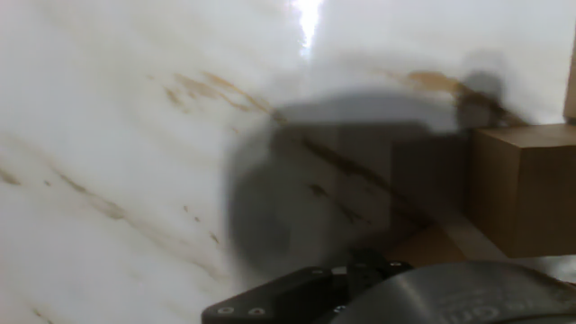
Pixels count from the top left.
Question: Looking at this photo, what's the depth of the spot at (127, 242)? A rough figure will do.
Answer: Approx. 11 inches

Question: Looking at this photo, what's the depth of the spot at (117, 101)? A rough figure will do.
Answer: Approx. 10 inches

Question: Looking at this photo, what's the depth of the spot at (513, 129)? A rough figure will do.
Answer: Approx. 9 inches

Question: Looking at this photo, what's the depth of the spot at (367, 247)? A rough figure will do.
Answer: Approx. 11 inches

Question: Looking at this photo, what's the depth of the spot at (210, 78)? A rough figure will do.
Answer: Approx. 10 inches

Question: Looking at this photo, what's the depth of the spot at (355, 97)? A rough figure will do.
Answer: Approx. 10 inches

